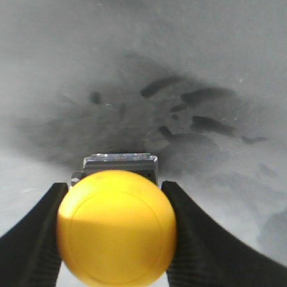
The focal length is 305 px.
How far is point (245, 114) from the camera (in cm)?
17.7
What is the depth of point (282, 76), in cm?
17.6
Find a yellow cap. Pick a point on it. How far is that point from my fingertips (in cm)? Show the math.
Where the fingertips would meet: pixel (114, 205), depth: about 12.0 cm
Yellow cap: pixel (115, 228), depth: about 9.4 cm
Ahead = object depth - fingertip depth = 9.4 - 12.0 = -2.6 cm
Right of the fingertips: about 0.0 cm
Down from the fingertips: about 0.0 cm
Total distance = sqrt(ahead^2 + right^2 + down^2) = sqrt((-2.6)^2 + 0.0^2 + 0.0^2) = 2.6 cm
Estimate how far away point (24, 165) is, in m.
0.180
